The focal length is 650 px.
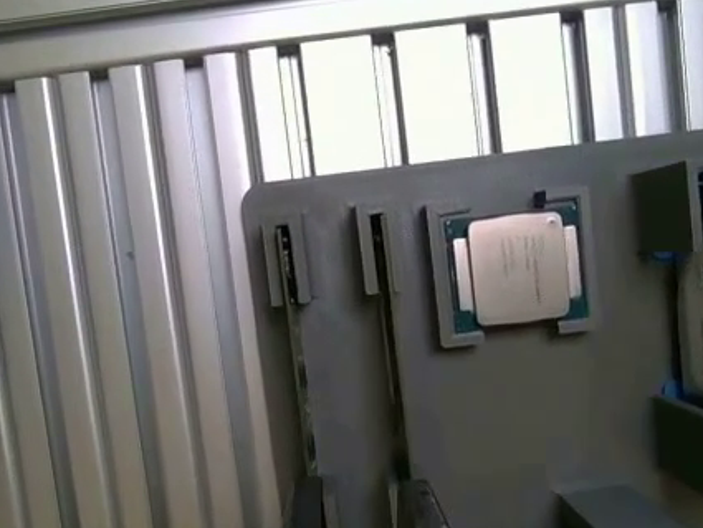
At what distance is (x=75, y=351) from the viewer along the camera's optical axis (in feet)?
0.891

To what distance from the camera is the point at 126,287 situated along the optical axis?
276 mm

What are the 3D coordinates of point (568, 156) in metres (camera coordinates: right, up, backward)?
(0.089, 0.044, -0.278)

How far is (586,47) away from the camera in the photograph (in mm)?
287

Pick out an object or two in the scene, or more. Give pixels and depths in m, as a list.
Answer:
- grey holder tray [523, 422]: 0.275 m
- processor chip [516, 267]: 0.261 m

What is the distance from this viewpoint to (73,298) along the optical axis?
0.272 metres

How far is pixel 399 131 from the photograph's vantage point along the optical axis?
0.282 meters

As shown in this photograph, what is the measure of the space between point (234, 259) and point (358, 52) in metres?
0.101

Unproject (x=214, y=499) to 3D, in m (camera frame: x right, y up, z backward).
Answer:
(-0.060, -0.102, -0.274)

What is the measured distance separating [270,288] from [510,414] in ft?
0.377

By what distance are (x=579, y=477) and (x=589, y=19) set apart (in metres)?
0.193

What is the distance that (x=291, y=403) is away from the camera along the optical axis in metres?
0.273

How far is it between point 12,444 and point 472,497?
201 millimetres

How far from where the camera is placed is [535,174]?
276 millimetres

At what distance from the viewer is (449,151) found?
0.281 meters
